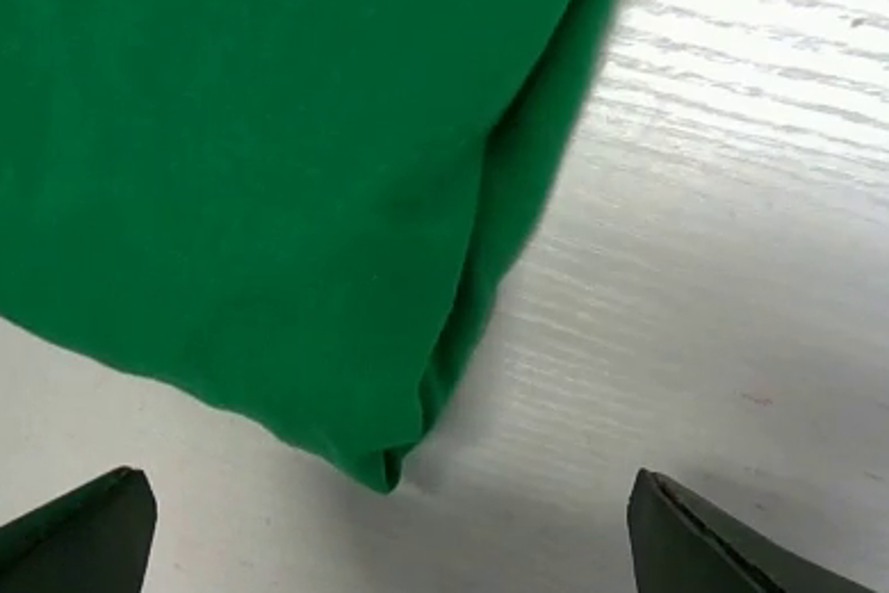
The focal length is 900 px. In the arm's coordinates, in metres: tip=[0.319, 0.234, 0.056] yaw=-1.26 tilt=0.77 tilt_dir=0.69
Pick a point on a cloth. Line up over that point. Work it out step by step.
Cloth: pixel (215, 106)
Spot straight below the gripper: (467, 436)
Offset right in the image ≈ -0.052 m
Offset up in the image ≈ 0.068 m
Image right, in the arm's axes = (cos(yaw), sin(yaw)) = (cos(-1.26), sin(-1.26)) = (0.306, -0.952)
Image up, in the arm's axes = (-sin(yaw), cos(yaw)) = (0.952, 0.306)
Move = offset right * image right + offset up * image up = -0.052 * (0.306, -0.952) + 0.068 * (0.952, 0.306) = (0.049, 0.070) m
Target = tip + move = (0.319, 0.234) + (0.049, 0.070) = (0.368, 0.304) m
Distance to move = sqrt(0.049^2 + 0.070^2) = 0.085 m
Lined up to begin with (within 0.02 m)? 0.085 >= 0.02, so no
